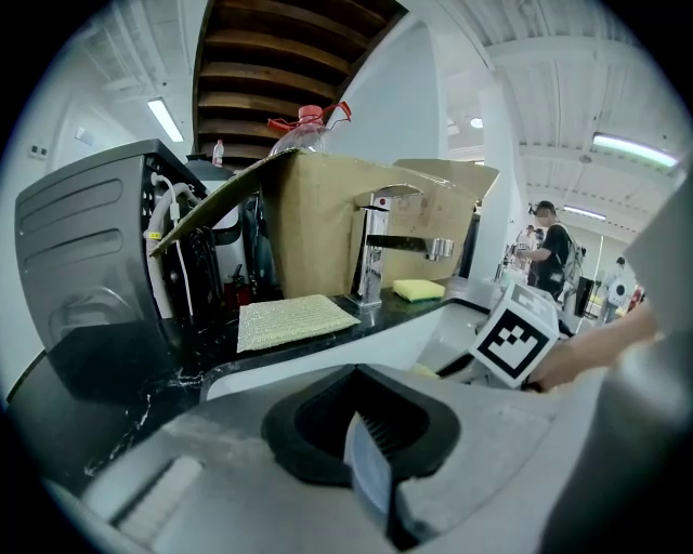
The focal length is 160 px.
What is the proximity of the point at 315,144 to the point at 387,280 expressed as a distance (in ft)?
1.195

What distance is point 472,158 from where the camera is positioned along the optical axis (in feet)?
10.558

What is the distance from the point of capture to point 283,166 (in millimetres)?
219

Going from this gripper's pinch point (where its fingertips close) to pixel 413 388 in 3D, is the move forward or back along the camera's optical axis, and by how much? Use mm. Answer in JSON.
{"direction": "back", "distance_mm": 43}

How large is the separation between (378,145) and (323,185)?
1.066 m

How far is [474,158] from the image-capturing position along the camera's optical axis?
3168 millimetres

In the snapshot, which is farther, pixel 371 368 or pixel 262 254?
pixel 262 254

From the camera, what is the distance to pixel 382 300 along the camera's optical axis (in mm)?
285

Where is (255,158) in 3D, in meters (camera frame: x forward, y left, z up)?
(1.359, 1.009, 1.295)

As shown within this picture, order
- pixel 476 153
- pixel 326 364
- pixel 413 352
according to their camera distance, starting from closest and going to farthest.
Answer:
pixel 326 364 < pixel 413 352 < pixel 476 153

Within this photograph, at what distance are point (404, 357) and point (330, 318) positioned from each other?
0.561ft

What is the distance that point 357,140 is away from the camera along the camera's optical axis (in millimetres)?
1059

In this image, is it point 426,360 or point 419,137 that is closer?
point 426,360

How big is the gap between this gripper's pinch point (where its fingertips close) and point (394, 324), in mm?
127

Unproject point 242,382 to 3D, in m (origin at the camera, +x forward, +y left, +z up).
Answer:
(0.127, 0.105, -0.100)

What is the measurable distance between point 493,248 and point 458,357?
1.355 m

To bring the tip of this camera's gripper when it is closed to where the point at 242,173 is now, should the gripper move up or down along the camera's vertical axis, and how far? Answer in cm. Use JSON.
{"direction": "up", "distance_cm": 17.4}

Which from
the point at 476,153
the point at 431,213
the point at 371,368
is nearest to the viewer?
the point at 371,368

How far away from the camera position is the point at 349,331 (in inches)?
7.23

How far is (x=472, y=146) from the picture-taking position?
307.5 cm

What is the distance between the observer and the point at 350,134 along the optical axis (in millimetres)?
1127

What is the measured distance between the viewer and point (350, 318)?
0.187m

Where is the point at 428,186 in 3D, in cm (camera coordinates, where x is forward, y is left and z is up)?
(29.3, -16.2, 19.3)

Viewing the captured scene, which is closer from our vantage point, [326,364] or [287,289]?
[326,364]

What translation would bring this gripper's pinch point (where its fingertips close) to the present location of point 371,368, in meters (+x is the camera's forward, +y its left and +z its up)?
(-0.013, -0.006, -0.004)

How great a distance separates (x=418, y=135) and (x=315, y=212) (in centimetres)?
91.7

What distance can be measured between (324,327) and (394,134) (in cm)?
117.4
